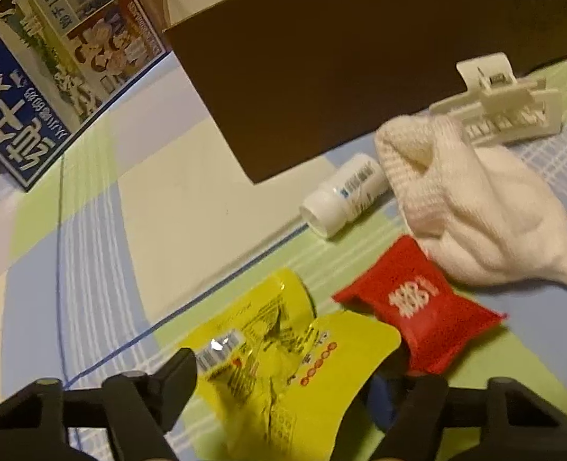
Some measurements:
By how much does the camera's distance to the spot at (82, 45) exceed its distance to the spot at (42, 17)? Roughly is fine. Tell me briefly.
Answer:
Close to 6 centimetres.
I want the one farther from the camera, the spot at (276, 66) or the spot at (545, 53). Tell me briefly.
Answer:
The spot at (545, 53) lies farther out.
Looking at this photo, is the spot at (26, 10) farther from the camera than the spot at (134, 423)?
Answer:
Yes.
